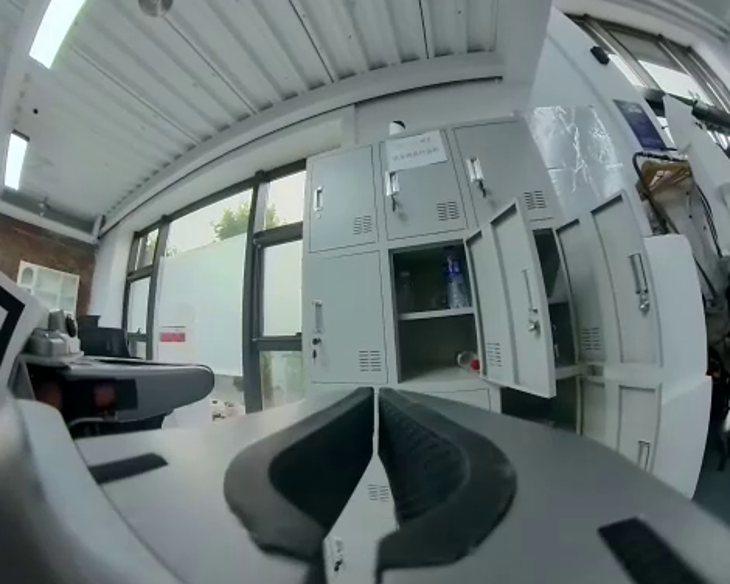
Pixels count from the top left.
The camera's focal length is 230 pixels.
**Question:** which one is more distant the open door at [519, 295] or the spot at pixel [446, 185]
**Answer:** spot at pixel [446, 185]

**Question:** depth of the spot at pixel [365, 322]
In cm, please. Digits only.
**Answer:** 73.9

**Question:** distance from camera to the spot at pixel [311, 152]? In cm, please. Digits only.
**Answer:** 180.1

